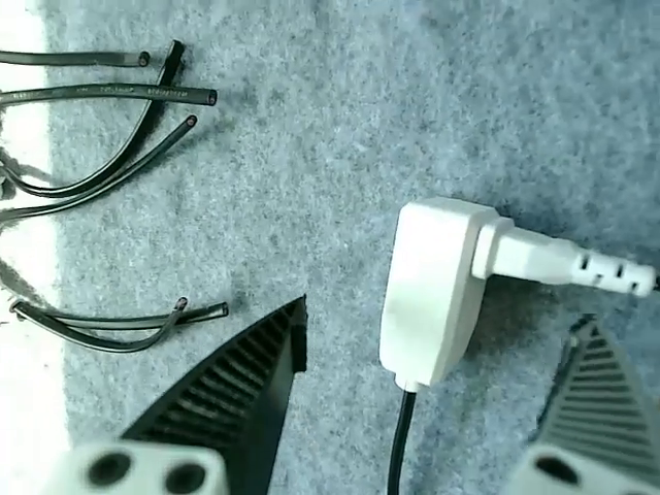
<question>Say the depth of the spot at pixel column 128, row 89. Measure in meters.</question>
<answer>0.174 meters</answer>
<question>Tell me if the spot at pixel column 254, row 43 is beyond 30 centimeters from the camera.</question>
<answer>no</answer>
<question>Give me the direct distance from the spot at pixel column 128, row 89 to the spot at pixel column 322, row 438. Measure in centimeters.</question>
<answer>15.1 centimeters</answer>
